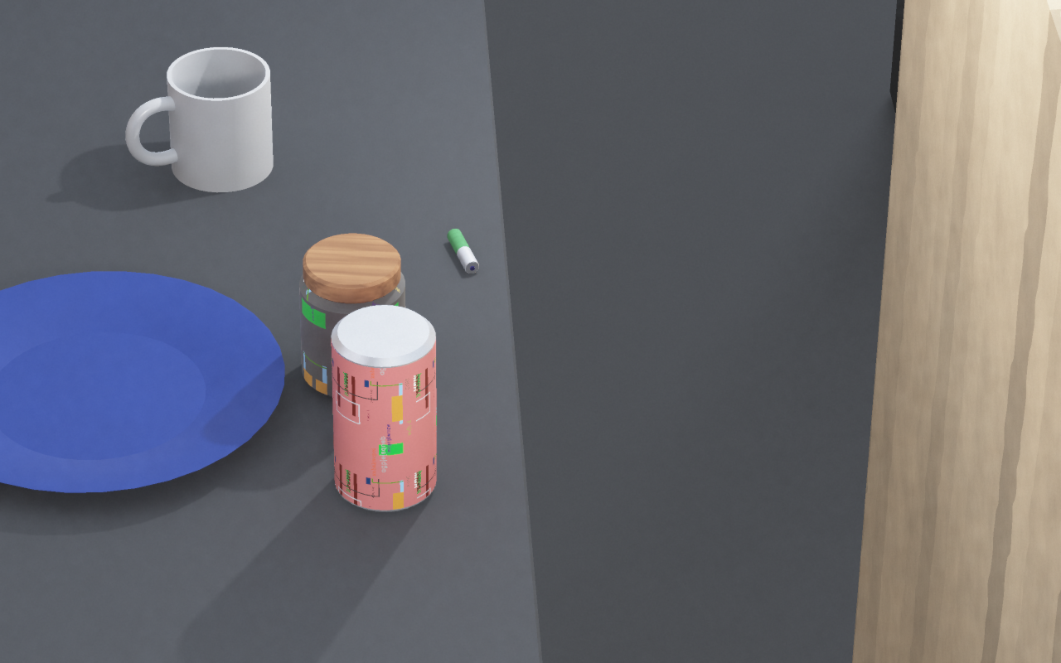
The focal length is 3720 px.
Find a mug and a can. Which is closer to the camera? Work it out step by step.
Mug: at (213, 120), depth ~ 266.0 cm
Can: at (384, 408), depth ~ 233.7 cm
Depths: 233.7 < 266.0
Answer: can
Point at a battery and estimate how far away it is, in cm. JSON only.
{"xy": [462, 251], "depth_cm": 261.9}
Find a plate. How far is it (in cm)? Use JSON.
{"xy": [127, 380], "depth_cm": 249.8}
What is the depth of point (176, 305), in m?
2.555
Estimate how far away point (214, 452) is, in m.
2.413
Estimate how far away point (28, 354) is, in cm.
252.2
